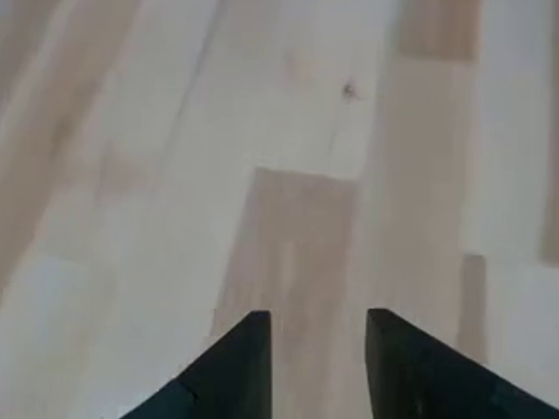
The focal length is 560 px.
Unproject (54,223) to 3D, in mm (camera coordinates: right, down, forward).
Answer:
(-97, 6, 239)

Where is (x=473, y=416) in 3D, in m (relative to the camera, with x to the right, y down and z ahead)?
(0.023, 0.024, 0.064)

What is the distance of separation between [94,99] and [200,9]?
0.076 m

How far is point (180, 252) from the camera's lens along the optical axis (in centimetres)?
22.8

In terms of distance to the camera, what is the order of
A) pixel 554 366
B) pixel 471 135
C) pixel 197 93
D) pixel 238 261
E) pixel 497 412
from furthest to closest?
pixel 197 93 → pixel 471 135 → pixel 238 261 → pixel 554 366 → pixel 497 412

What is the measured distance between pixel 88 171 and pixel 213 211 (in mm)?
63

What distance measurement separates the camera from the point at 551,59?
0.266 metres

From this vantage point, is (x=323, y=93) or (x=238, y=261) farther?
(x=323, y=93)

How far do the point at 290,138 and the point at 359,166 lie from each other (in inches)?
1.33

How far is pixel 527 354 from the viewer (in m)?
0.197

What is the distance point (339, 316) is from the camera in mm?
209

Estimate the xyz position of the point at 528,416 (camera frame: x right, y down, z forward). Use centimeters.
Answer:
(2.9, 2.4, 6.4)

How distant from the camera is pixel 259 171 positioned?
24.5cm

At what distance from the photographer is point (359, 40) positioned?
0.923 feet

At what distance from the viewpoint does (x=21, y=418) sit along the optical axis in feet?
0.649

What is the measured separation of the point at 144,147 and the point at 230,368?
0.637ft

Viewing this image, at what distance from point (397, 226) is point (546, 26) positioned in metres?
0.136

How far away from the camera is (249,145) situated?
0.253 m

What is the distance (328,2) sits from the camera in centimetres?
29.7

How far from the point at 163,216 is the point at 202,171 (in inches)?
1.06

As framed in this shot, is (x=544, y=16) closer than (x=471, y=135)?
No

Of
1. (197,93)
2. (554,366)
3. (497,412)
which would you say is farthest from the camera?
(197,93)

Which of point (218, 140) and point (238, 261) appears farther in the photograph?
point (218, 140)
